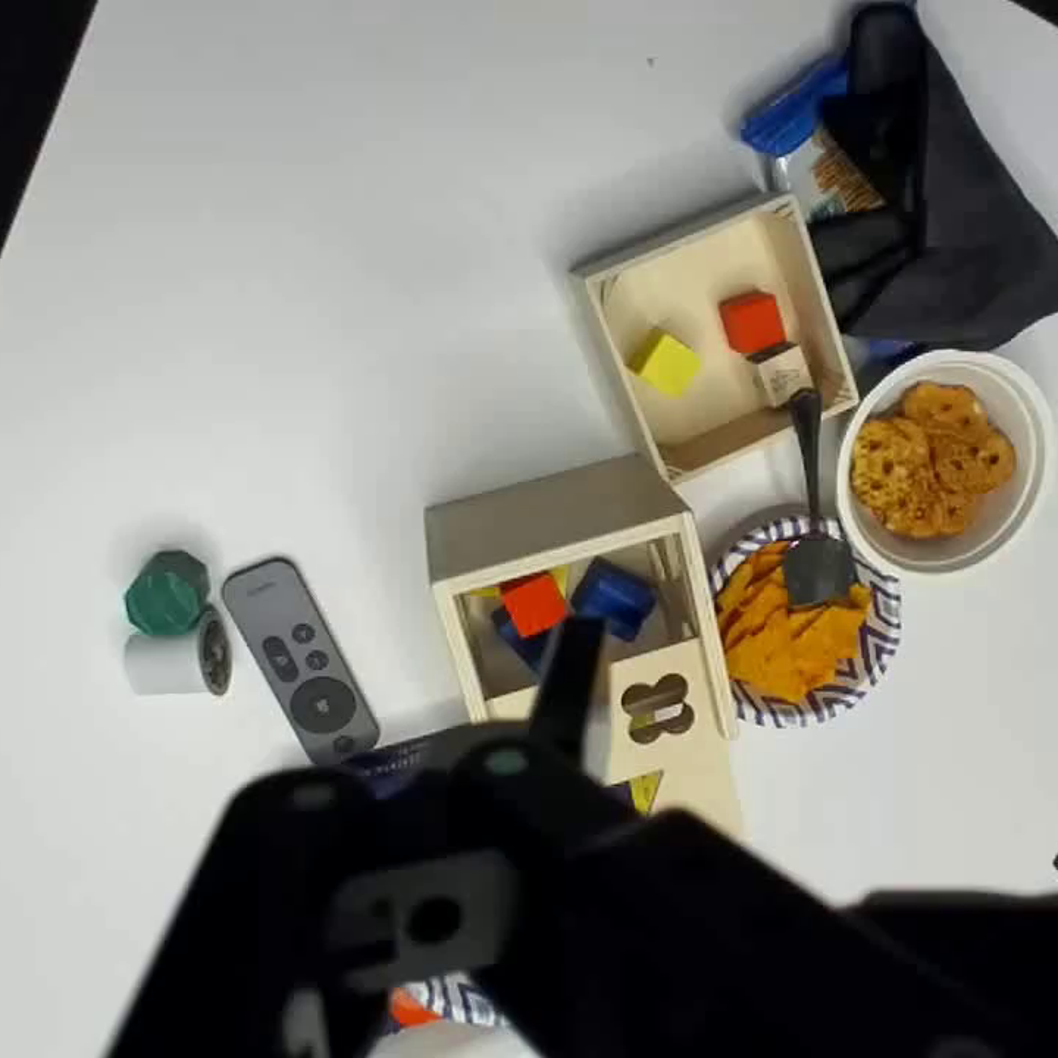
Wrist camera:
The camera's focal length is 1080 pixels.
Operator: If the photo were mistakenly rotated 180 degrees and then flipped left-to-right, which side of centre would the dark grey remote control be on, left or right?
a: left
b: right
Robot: a
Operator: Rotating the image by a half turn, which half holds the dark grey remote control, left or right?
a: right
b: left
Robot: a
